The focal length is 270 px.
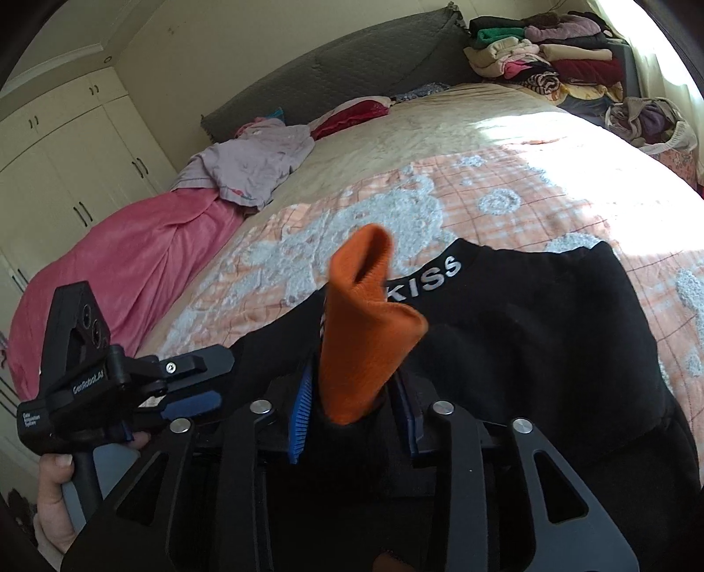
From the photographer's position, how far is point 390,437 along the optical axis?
0.150 metres

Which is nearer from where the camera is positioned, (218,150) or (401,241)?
(401,241)

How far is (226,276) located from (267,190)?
0.409 metres

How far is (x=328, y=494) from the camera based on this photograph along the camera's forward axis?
5.44 inches

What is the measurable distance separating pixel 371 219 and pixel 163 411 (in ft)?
1.158

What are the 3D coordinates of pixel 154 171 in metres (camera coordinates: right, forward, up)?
(-1.937, 1.983, 1.163)

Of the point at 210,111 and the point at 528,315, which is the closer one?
the point at 528,315

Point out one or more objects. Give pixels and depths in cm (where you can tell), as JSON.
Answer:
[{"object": "pink blanket", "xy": [122, 273], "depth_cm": 44.8}, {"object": "lilac garment", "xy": [250, 163], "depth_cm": 84.6}, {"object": "orange cuff", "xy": [361, 348]}]

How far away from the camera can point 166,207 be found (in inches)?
23.39

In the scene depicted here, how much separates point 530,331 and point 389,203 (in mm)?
301

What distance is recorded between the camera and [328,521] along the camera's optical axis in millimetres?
124

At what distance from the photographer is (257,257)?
474 millimetres

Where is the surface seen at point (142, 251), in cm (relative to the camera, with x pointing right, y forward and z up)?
(-47.7, 48.4, 8.5)

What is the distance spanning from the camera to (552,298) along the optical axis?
167 millimetres

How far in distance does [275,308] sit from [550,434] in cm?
31.4

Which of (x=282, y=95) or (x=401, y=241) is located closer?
(x=401, y=241)

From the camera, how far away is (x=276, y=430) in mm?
72

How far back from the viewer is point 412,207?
36.8 cm
